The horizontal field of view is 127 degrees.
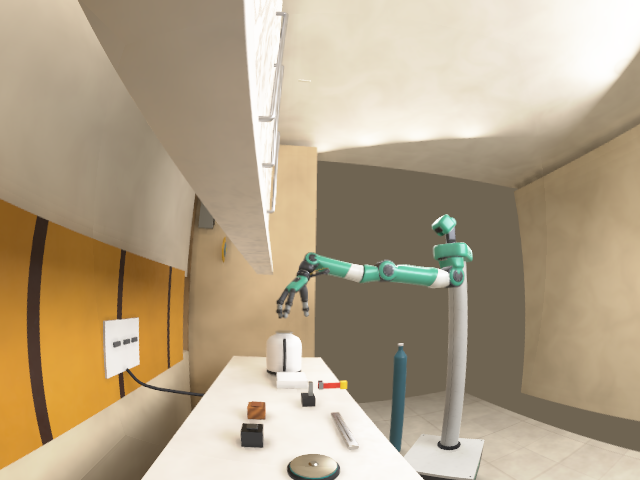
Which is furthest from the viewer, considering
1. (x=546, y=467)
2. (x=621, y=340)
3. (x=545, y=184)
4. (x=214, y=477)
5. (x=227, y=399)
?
(x=545, y=184)

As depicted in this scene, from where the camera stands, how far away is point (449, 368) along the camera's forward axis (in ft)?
4.958

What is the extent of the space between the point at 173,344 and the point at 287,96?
177.2 centimetres

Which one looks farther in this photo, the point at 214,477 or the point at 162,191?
the point at 162,191

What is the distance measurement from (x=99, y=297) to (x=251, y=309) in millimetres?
1397

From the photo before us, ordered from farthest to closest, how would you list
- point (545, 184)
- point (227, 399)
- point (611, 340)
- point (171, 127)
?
point (545, 184) > point (611, 340) > point (227, 399) > point (171, 127)

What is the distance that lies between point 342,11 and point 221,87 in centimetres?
140.7

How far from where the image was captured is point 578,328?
2015 mm

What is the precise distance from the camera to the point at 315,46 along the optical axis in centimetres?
137.3

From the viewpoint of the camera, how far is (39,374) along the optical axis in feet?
1.371

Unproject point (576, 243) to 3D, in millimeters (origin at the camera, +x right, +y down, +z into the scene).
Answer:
(2662, 36, 2162)

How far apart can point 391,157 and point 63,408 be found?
2923mm

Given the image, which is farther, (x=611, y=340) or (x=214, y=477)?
(x=611, y=340)

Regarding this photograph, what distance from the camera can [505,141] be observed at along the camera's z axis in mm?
2165

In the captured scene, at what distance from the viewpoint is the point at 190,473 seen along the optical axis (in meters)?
0.447

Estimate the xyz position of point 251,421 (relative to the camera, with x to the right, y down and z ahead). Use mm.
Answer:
(-223, 591, 794)

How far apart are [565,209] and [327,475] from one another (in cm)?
332.2

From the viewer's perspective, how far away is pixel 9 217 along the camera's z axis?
364 millimetres

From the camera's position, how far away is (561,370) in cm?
211.8

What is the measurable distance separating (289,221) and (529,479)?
2.655 meters

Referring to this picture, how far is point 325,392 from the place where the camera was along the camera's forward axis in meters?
1.140

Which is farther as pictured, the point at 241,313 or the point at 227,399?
the point at 241,313

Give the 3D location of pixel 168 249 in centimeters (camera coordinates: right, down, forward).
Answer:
(-95.6, 6.0, 165.0)
